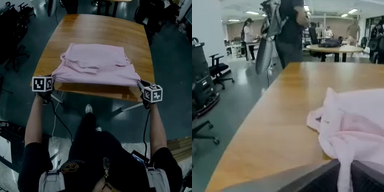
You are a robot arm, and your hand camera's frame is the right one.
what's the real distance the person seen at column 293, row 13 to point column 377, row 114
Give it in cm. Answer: approx. 124.5 centimeters
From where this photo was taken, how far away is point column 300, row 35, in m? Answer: approx. 1.333 meters
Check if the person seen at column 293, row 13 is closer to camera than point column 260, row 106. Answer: no
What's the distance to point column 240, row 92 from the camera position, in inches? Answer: approx. 107.6 inches
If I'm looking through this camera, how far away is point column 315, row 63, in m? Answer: approx. 0.954 meters
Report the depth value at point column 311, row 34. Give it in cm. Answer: approx. 287.4 centimeters
